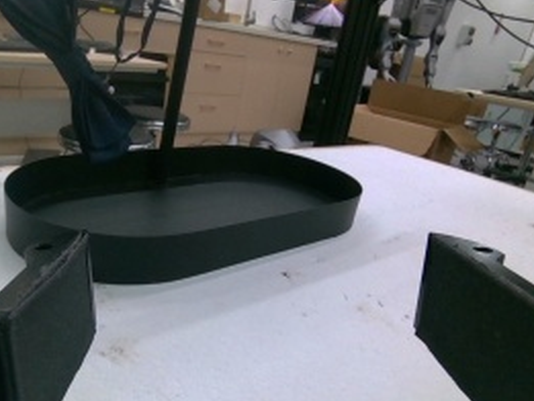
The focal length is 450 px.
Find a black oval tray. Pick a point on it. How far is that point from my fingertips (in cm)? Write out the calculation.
Where the fingertips would meet: at (250, 266), depth ≈ 11.4 cm
Black oval tray: at (244, 203), depth ≈ 39.2 cm
Forward = object depth - fingertip depth = 39.2 - 11.4 = 27.8 cm
Right of the fingertips ≈ 1.8 cm
Down from the fingertips ≈ -3.7 cm
Straight-line distance = √(forward² + right² + down²) = √(27.8² + 1.8² + (-3.7)²) = 28.1 cm
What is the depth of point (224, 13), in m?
3.146
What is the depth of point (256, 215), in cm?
36.9
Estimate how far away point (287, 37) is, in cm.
328.4
